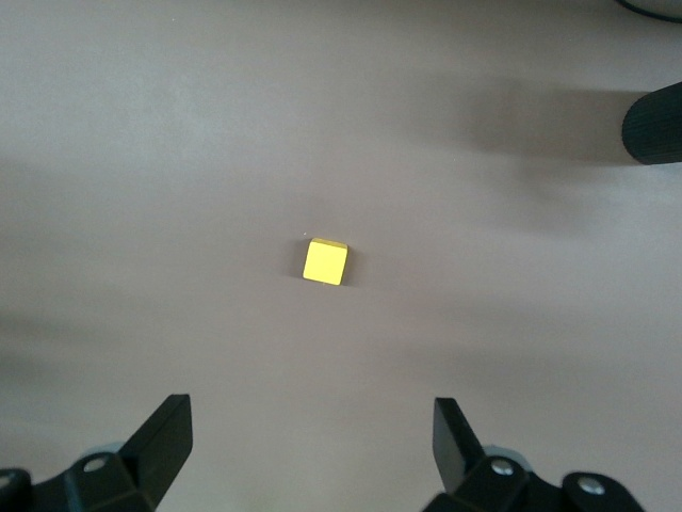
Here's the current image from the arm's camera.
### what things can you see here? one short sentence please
there's a small yellow block, a dark cylinder-like object at the right edge, part of a dark-rimmed thing in the top right corner, and two black gripper fingers on a plain grey surface.

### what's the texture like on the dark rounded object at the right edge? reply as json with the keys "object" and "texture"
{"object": "dark rounded object at the right edge", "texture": "finely ridged"}

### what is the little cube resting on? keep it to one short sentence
the cube is resting on a plain grey surface.

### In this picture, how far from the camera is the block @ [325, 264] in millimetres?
Approx. 536mm

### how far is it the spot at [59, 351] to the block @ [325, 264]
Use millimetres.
Approx. 434mm

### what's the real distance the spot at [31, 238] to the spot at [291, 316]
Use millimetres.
Approx. 391mm

